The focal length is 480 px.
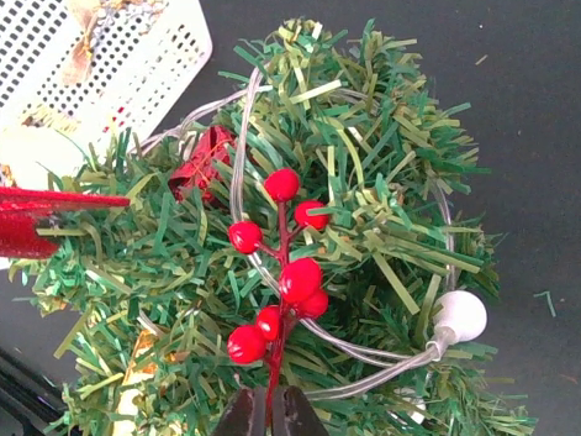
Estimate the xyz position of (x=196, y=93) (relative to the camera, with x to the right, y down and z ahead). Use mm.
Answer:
(-92, -121, 471)

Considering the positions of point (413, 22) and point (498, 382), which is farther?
point (413, 22)

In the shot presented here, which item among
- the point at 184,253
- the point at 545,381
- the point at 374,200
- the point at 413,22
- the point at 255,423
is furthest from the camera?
the point at 413,22

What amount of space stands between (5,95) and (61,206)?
1.818 ft

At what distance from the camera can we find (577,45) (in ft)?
1.195

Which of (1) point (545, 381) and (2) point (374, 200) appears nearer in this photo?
(2) point (374, 200)

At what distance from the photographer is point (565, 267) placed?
0.331 meters

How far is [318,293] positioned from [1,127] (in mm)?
554

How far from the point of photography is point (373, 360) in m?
0.131

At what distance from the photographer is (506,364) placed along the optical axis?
328mm

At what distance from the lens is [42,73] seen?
0.545 metres

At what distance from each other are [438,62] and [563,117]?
0.100 meters

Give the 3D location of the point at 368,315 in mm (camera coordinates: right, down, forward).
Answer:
(25, 32, 158)

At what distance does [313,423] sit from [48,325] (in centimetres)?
47.2

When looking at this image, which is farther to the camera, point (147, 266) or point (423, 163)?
point (423, 163)

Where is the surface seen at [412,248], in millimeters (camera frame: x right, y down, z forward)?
(28, 7, 115)

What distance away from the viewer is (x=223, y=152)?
16.0 cm

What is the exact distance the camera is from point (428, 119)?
0.484 ft

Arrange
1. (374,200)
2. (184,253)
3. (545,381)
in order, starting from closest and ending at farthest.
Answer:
1. (374,200)
2. (184,253)
3. (545,381)

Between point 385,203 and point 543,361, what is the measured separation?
277mm

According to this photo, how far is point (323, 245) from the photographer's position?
120 mm

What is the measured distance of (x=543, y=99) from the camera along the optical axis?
363mm

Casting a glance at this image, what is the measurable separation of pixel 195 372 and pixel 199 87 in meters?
0.395
